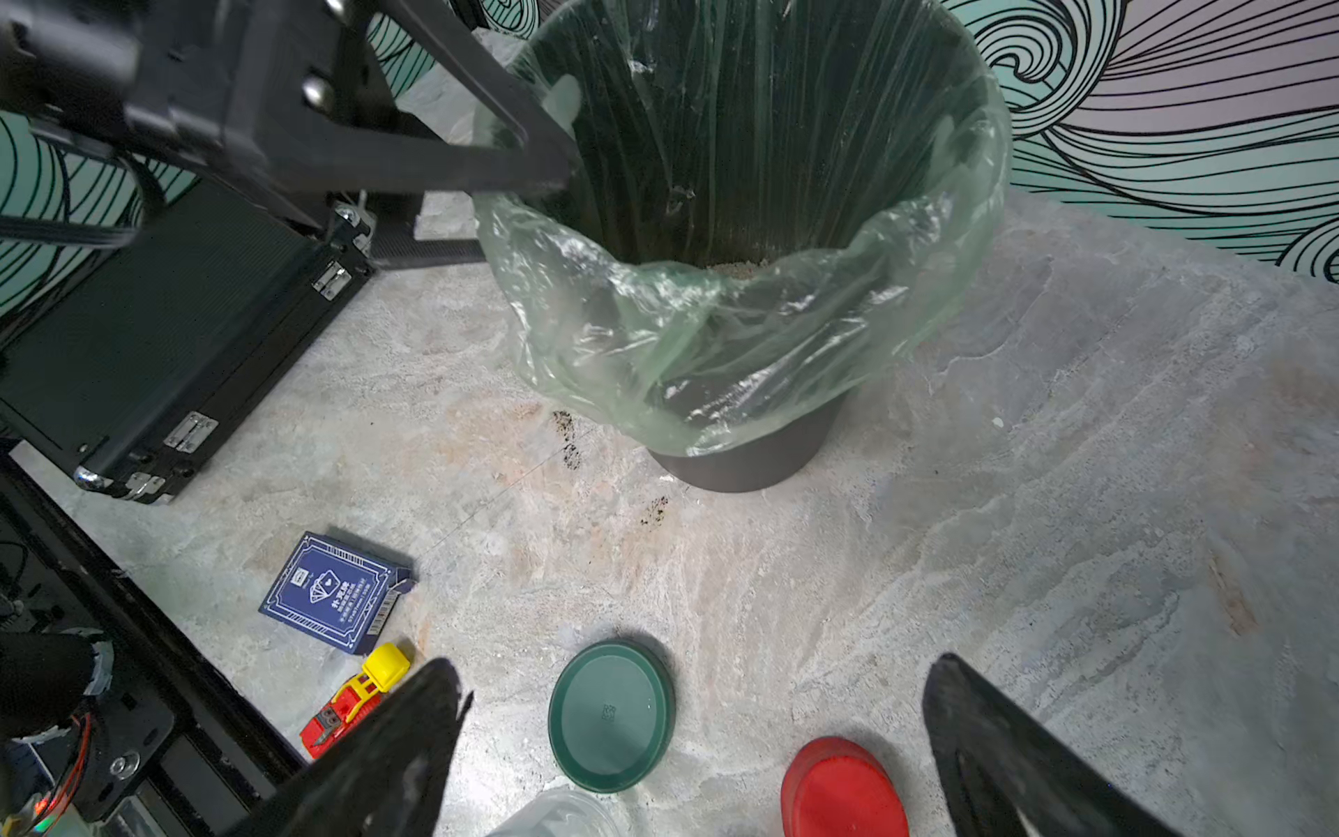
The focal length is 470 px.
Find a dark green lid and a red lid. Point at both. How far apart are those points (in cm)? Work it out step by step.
Dark green lid: pixel (611, 707), depth ≈ 31.0 cm
Red lid: pixel (839, 797), depth ≈ 27.4 cm
Gap in the image plane ≈ 14.1 cm
Depth gap = 31.0 - 27.4 = 3.6 cm
Distance = √(gap in the image plane² + depth gap²) = √(14.1² + 3.6²) = 14.6 cm
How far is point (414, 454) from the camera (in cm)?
41.1
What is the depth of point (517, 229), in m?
0.163
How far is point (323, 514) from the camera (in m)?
0.397
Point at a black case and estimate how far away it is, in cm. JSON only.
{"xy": [141, 370], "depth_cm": 40.6}
